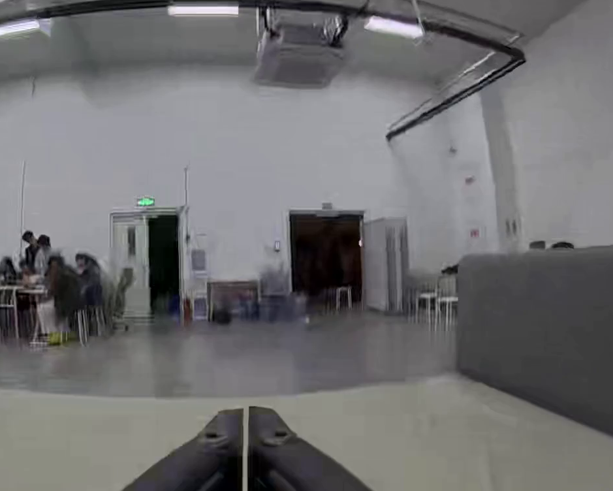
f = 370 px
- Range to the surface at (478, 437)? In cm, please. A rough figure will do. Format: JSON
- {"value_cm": 92}
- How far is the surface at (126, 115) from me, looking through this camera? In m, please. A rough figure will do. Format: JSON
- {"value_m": 6.62}
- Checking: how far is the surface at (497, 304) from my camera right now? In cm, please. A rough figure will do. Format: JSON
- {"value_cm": 130}
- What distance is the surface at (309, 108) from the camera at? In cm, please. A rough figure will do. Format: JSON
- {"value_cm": 773}
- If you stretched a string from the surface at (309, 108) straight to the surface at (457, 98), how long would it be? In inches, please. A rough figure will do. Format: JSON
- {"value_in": 125}
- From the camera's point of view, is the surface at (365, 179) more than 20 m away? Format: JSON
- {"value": false}
